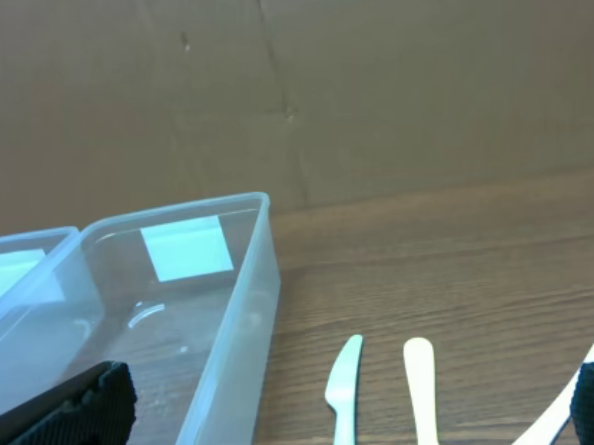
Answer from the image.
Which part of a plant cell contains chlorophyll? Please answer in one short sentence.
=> Chlorophyll is contained in the chloroplasts.
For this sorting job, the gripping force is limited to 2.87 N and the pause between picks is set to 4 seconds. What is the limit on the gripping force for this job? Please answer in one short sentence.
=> The gripping force is limited to 2.87 N.
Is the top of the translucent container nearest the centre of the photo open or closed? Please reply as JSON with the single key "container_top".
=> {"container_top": "open"}
Could you estimate how far the spot at 96,275 is from the camera? In cm, please. Tell me briefly.
=> Approximately 49.5 centimeters.
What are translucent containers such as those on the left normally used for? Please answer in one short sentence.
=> They are normally used for storing or sorting items.
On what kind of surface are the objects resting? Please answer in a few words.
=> A brown wood-grain surface.
